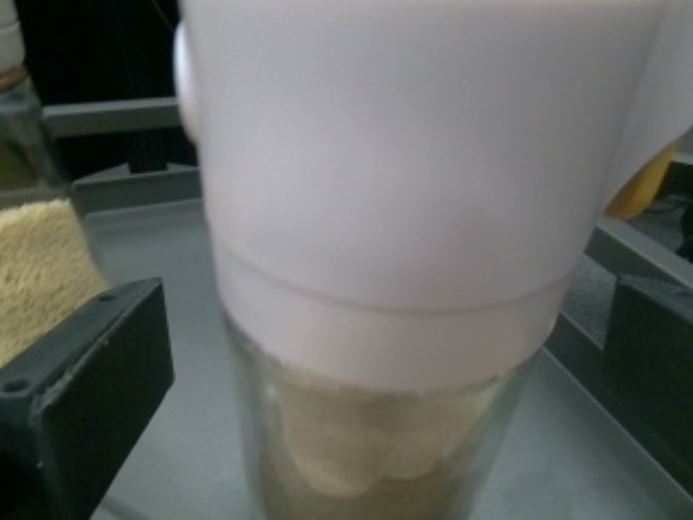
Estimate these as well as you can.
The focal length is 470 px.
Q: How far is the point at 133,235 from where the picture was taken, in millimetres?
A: 241 mm
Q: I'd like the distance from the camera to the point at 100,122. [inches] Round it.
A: 9 in
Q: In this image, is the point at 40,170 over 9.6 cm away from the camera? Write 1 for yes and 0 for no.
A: 1
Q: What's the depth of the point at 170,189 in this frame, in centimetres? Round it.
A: 26 cm
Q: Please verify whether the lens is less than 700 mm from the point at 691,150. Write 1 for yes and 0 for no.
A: 0
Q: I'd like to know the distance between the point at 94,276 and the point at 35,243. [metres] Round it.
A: 0.02 m
